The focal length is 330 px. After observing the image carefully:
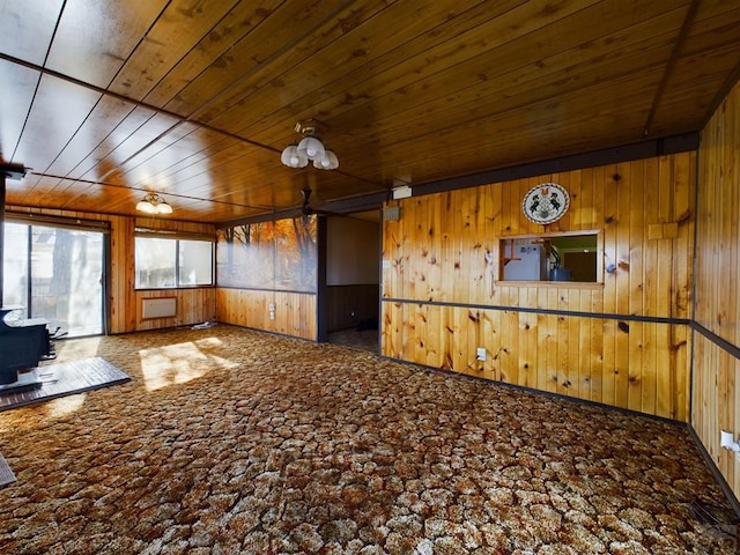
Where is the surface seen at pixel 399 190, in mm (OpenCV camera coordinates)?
(394, -1167, 4477)

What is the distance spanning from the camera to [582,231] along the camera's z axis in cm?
317

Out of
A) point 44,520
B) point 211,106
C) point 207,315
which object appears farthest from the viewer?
point 207,315

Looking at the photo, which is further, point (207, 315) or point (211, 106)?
point (207, 315)

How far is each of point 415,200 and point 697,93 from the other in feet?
8.90

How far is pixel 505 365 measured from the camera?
3.66m

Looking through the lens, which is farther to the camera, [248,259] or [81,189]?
[248,259]

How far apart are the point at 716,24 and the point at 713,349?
1849mm

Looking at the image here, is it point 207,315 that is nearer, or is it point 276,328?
point 276,328

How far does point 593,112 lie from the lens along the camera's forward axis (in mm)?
2367

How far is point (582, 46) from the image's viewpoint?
1662mm

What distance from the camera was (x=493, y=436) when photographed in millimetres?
2529

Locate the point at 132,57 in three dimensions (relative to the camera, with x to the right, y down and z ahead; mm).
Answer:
(-1212, -1124, 1708)

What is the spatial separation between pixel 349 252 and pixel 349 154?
150 inches

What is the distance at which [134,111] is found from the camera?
2299 millimetres

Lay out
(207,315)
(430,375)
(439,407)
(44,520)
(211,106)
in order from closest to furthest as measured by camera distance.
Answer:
1. (44,520)
2. (211,106)
3. (439,407)
4. (430,375)
5. (207,315)

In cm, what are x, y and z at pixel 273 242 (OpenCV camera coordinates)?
(-186, -68, 645)

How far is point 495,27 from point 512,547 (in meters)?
2.37

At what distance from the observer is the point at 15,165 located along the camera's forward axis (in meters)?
3.52

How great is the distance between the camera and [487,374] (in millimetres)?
3779

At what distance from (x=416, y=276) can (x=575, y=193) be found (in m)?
1.97

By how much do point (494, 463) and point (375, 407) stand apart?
1.15 metres

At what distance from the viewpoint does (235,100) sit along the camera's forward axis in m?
2.15
